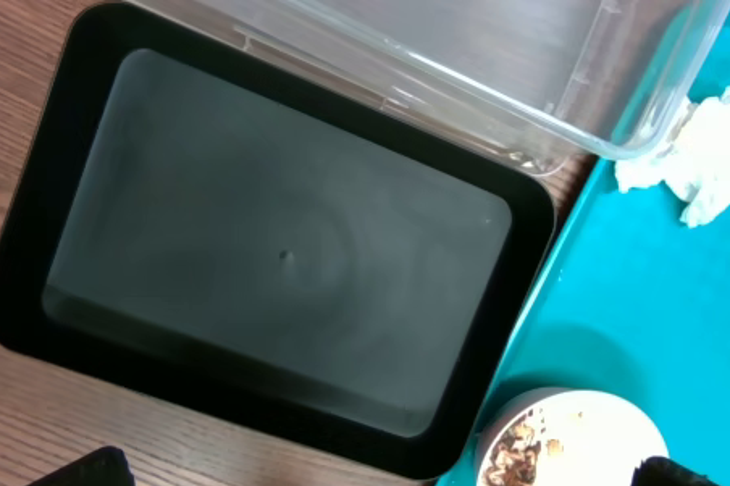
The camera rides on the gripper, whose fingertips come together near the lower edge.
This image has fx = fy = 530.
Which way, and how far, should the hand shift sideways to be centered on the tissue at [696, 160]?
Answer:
Right by 7.4 inches.
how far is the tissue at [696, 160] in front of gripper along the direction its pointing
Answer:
9.7 inches.
